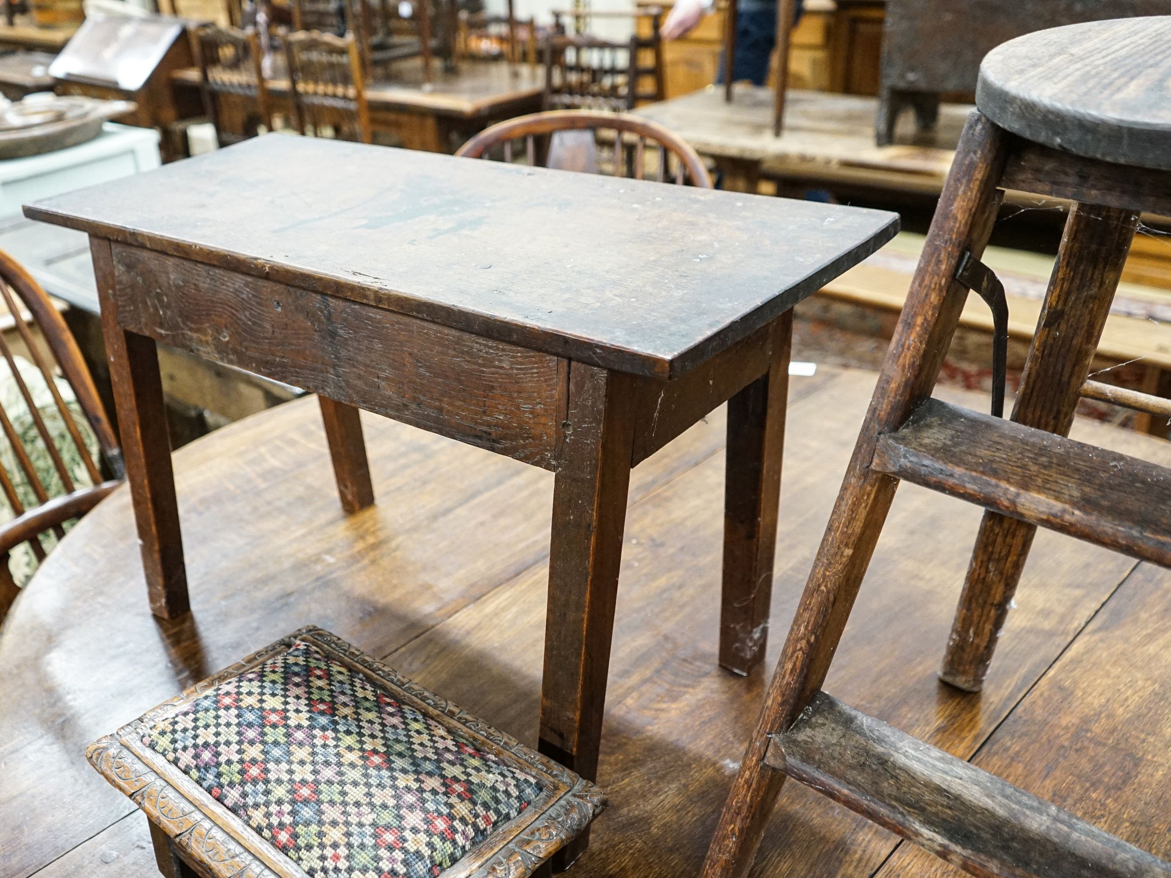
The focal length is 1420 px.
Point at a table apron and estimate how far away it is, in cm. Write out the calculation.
Position in the image: (351, 354)
Endpoints: (113, 277), (563, 417)
Size in pixels = √((563 − 113)² + (417 − 277)²) = 471 px
Real size ≈ 48.3 cm
Distance = focal length × real size / size in pixels = 1420 × 48.3 / 471 = 145.6 cm
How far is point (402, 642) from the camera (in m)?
1.82
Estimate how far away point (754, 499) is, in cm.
165.2
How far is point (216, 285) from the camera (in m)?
1.57
